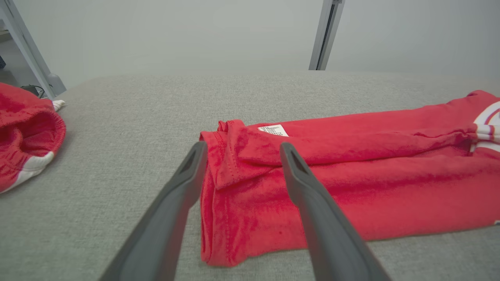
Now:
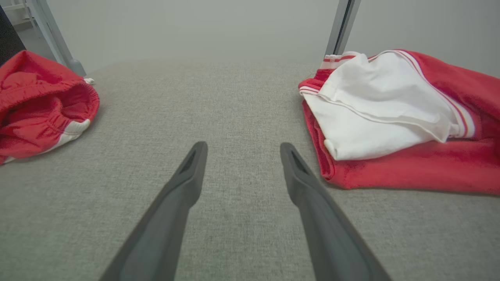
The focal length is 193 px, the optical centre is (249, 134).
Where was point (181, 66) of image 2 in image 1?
[160, 83]
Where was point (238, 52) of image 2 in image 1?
[223, 61]
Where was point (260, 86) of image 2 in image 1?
[242, 103]
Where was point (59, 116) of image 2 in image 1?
[17, 152]
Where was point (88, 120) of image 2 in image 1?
[51, 152]
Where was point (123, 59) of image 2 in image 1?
[104, 71]
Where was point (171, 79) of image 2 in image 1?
[148, 98]
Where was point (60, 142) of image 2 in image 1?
[18, 180]
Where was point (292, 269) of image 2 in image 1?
out of view
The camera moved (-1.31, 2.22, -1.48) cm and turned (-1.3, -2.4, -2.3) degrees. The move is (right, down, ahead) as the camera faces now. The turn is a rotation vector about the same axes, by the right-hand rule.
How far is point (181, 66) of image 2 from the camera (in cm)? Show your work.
Same point in image 1: (160, 83)
Lens distortion: small
Without the rotation = (160, 83) rotated by (1.3, 2.4, 2.3) degrees = (171, 76)
Parallax in x = 171 - 181 = -10 px
Pixels from centre = 171 - 249 = -78 px
Depth = (focal length × move right - pixels from centre × move ahead) / parallax = (193 × (-1.31) - (-78) × (-1.48)) / (-10) = (-252.83 - 115.44) / (-10) = -368.27 / (-10) = 36.8 cm
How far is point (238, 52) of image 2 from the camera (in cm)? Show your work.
Same point in image 1: (223, 61)
Lens distortion: small
Without the rotation = (223, 61) rotated by (1.3, 2.4, 2.3) degrees = (234, 55)
Parallax in x = 234 - 238 = -4 px, too small to triangulate
Depth ≈ 70.9 cm
